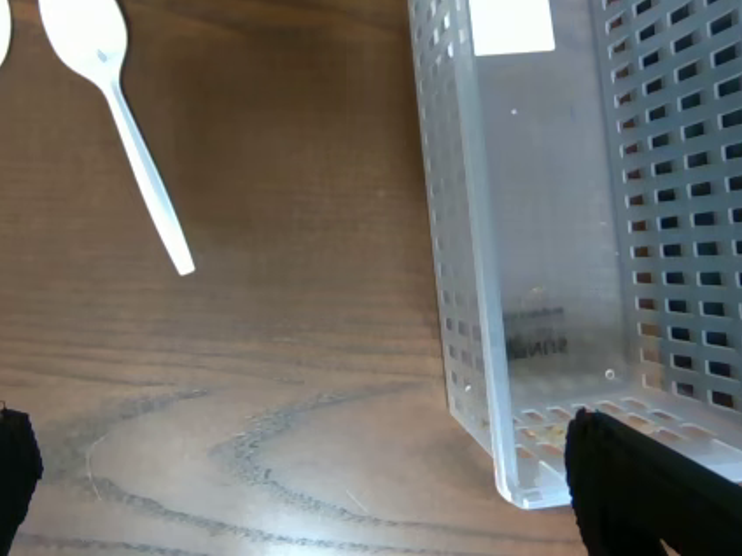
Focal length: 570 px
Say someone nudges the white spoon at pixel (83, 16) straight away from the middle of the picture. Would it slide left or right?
left
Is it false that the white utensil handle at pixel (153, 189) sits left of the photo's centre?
no
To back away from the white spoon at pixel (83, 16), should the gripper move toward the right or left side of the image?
right
